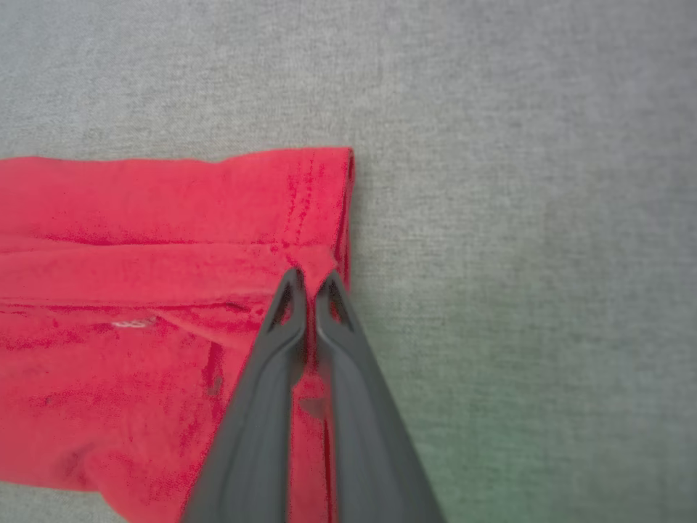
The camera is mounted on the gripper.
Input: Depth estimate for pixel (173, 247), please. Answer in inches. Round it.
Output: 5 inches or so.
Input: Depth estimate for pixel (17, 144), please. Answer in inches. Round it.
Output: 6 inches or so.
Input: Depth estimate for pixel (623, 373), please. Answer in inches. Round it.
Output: 4 inches or so.
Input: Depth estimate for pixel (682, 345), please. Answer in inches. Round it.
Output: 4 inches or so.
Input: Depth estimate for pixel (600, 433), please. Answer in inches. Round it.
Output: 4 inches or so.
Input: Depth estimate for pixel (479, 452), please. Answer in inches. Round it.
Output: 4 inches or so.
